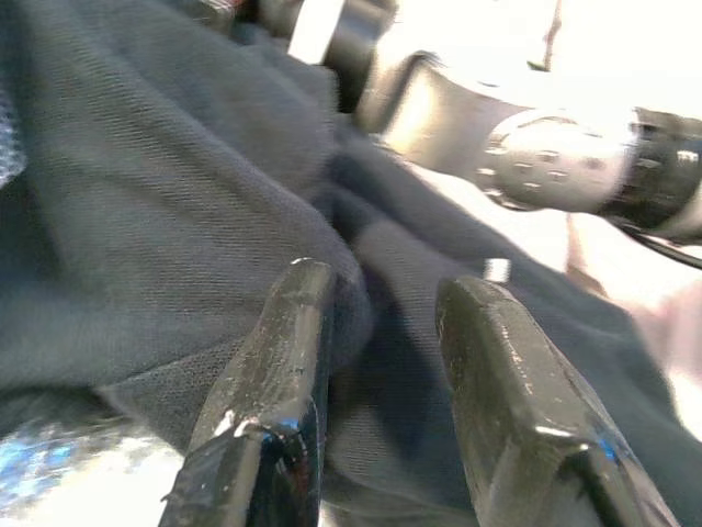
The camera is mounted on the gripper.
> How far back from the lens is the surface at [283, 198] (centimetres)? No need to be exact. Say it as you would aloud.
eleven centimetres
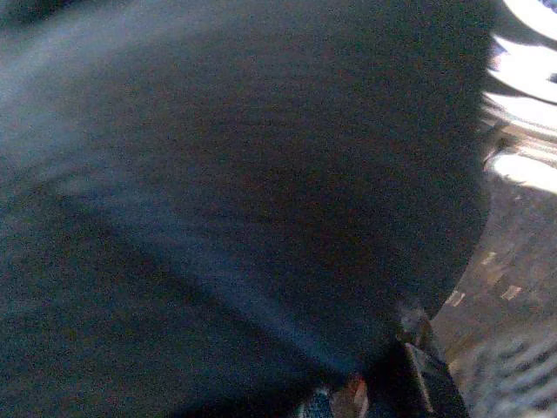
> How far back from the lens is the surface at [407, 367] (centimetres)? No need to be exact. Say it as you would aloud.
six centimetres
